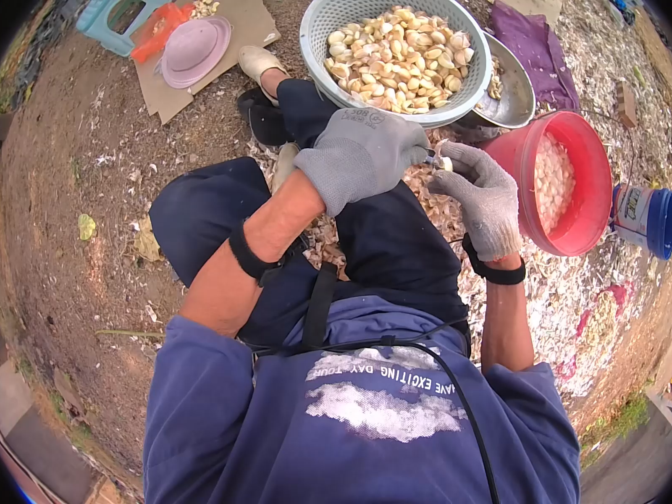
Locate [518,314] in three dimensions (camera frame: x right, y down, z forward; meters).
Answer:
(0.241, 0.082, 0.274)

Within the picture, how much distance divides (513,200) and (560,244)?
1.121 ft

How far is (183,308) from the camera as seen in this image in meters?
0.258

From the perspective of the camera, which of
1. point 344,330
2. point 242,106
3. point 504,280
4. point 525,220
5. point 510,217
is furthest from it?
point 242,106

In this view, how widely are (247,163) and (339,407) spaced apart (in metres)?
0.498

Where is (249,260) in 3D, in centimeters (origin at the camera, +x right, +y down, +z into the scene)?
(-8.6, 0.8, 24.7)

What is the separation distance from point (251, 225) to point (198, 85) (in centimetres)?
74.2

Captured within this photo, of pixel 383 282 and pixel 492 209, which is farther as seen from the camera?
pixel 383 282

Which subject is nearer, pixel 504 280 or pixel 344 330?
pixel 504 280

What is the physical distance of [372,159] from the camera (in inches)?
8.50

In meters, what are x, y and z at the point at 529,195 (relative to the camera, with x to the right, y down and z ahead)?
(0.346, -0.104, 0.361)

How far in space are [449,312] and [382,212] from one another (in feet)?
0.666

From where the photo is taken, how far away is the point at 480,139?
2.148 ft

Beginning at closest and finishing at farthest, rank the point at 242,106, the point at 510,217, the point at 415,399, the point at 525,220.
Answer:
1. the point at 415,399
2. the point at 510,217
3. the point at 525,220
4. the point at 242,106

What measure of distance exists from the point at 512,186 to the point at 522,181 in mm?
189

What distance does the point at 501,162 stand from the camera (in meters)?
0.442

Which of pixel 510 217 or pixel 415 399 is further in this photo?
pixel 510 217

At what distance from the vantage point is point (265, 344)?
1.267ft

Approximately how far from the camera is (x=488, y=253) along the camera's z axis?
0.275 metres

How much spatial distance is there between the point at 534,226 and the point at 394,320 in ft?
1.085

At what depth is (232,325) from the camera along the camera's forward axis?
27.8 centimetres

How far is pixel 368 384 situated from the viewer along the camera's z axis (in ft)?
0.724

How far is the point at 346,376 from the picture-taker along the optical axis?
0.230 metres
